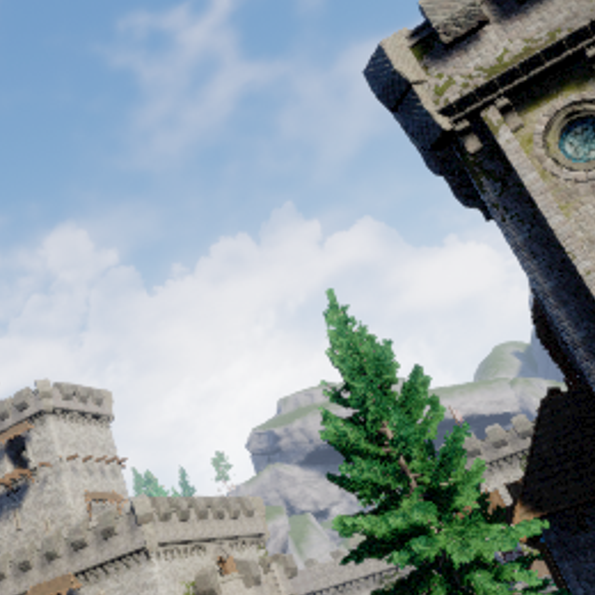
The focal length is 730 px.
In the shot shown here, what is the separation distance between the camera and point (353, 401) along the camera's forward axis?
21.4 meters

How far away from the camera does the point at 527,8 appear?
76.7 ft

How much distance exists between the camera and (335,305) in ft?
76.7

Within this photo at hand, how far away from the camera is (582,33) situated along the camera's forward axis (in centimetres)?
2266

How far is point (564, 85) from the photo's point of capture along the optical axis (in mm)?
23041

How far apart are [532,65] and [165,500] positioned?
146ft

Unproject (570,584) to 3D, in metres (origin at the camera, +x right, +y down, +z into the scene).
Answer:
(7.16, 8.05, 23.00)

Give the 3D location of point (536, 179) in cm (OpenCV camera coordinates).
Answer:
(612, -324, 2224)

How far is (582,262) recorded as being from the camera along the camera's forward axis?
2135 centimetres

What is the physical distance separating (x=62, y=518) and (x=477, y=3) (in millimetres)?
56534

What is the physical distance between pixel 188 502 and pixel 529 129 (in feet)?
156

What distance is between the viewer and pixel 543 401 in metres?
25.7

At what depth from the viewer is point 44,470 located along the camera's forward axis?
65929 millimetres

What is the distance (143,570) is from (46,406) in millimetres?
20508

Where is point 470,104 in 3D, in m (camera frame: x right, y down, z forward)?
(4.70, -5.73, 23.49)

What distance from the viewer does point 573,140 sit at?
22943 mm
